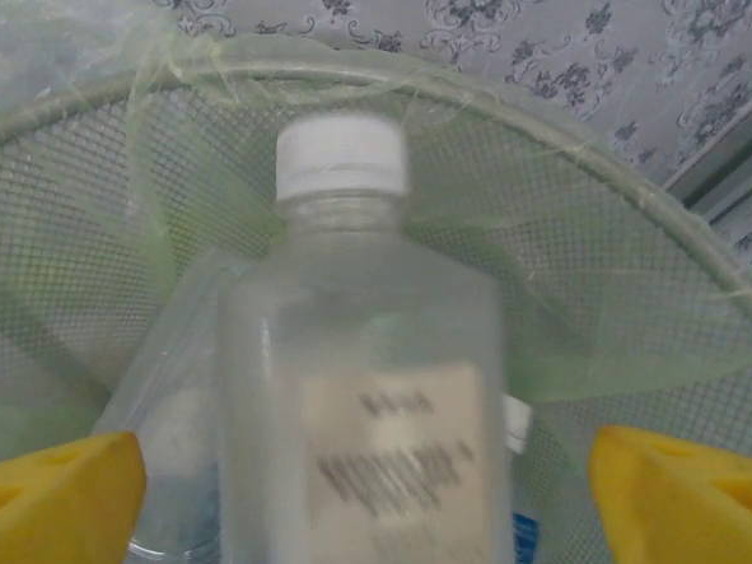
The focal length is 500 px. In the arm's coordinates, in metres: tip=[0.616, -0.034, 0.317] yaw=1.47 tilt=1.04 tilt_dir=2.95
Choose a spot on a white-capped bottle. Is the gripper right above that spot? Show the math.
White-capped bottle: at (364, 462)
Where the gripper would land: (362, 462)
Error right in the picture ≈ 0.001 m
Error up in the picture ≈ 0.000 m
Picture right, in the arm's axes = (cos(yaw), sin(yaw)) = (cos(1.47), sin(1.47)) = (0.101, 0.995)
Picture up, in the arm's axes = (-sin(yaw), cos(yaw)) = (-0.995, 0.101)
Move = error right · picture right + error up · picture up = 0.001 · (0.101, 0.995) + 0.000 · (-0.995, 0.101) = (0.000, 0.001) m
Goal = tip + move = (0.616, -0.034) + (0.000, 0.001) = (0.616, -0.033) m
Length of the move = √(0.000² + 0.001²) = 0.001 m
Lined up (within 0.02 m)? 0.001 < 0.02, so yes
